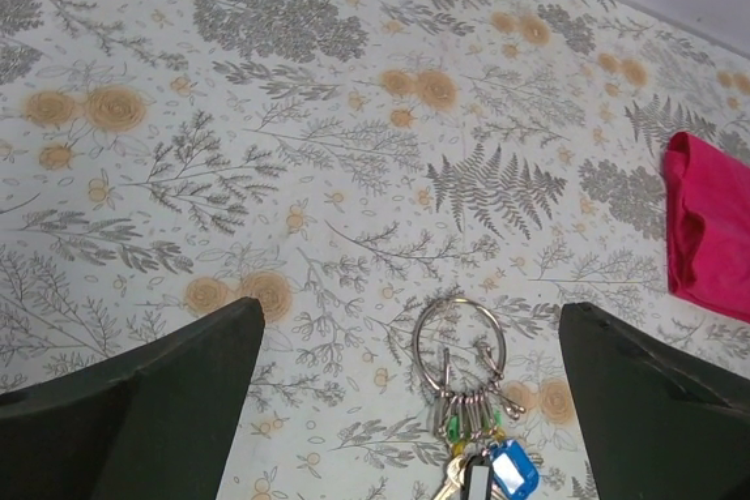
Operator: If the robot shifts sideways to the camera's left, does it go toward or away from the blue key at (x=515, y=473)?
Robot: away from
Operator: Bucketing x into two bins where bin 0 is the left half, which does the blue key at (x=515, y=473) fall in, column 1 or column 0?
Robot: column 1
